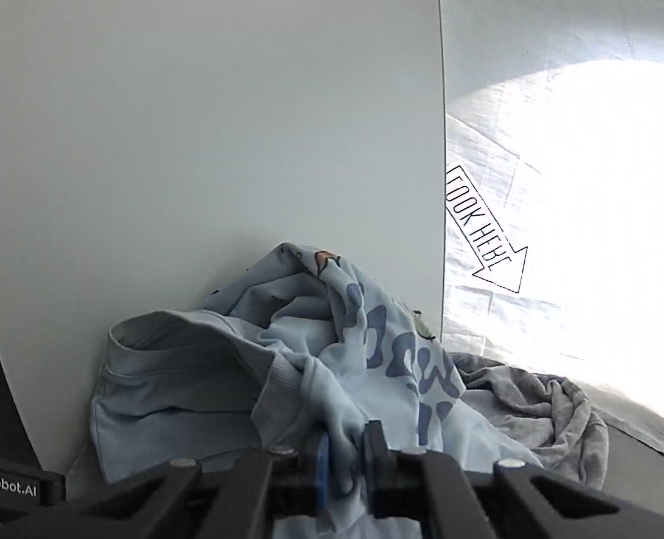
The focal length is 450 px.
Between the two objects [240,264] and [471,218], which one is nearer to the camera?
[240,264]

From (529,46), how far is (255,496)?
1.595 feet

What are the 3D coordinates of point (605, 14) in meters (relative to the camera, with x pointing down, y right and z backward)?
(-0.270, 0.272, -0.348)

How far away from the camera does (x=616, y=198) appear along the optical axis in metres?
0.389

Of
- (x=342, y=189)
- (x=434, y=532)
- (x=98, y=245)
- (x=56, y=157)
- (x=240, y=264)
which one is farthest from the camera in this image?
(x=342, y=189)

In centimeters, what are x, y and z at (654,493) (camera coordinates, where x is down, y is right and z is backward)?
(18.2, 27.3, -27.6)

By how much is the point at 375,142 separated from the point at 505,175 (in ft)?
0.519

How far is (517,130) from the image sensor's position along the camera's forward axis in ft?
1.410

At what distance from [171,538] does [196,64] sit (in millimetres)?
282

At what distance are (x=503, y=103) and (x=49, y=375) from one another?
1.537 ft

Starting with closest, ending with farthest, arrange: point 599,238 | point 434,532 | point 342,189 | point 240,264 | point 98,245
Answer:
point 434,532 < point 98,245 < point 240,264 < point 342,189 < point 599,238

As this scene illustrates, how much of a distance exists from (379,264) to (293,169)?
12.4cm

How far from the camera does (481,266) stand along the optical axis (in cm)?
47.2

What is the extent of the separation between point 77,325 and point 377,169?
26.7 centimetres

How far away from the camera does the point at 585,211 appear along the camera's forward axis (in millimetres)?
412

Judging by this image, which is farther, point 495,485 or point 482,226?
point 482,226

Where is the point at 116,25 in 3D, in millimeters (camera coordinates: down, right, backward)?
(-155, -134, -230)

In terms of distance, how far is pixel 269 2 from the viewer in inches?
11.31

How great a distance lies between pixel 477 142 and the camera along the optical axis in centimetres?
44.3

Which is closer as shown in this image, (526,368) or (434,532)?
(434,532)

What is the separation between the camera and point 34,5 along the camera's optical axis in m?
0.195

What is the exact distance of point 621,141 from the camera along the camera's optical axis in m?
0.373

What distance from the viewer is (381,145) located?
38.3 cm
